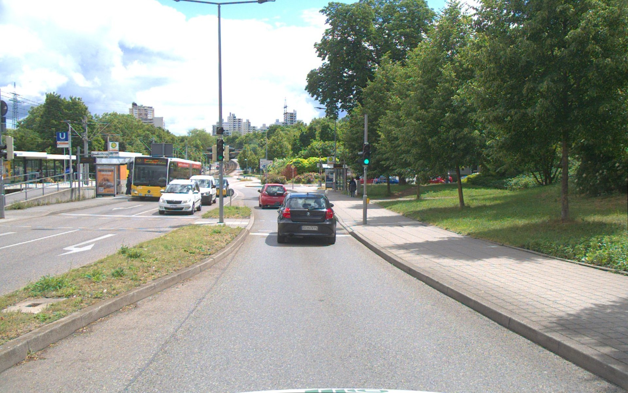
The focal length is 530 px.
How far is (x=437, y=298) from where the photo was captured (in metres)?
7.89

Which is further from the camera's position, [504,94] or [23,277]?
[504,94]

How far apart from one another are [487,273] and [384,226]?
10910 mm

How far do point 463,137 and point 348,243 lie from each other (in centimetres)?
909

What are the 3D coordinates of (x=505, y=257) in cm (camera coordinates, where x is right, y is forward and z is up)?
(397, 1122, -129)

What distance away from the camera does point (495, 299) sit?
23.7 feet

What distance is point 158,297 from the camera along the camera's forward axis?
7.72 m

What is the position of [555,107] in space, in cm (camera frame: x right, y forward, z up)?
(630, 1410, 219)

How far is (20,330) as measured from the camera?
5.33 m

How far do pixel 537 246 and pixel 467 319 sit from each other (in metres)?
6.38

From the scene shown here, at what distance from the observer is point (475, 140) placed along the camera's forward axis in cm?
2174

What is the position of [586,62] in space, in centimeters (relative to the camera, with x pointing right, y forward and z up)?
(674, 1332, 314)

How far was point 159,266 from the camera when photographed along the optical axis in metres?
9.39

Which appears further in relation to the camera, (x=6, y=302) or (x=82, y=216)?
(x=82, y=216)

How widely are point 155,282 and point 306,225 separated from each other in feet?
21.2

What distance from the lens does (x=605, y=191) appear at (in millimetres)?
20652

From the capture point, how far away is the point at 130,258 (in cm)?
1025

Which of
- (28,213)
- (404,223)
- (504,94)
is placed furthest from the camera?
(28,213)

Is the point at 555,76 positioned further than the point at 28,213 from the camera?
No

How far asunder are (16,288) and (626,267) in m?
10.1

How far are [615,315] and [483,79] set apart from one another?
9.42 metres

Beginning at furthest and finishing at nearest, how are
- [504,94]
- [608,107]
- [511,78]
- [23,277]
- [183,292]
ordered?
[504,94], [511,78], [608,107], [23,277], [183,292]

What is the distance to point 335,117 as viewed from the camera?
51.5m
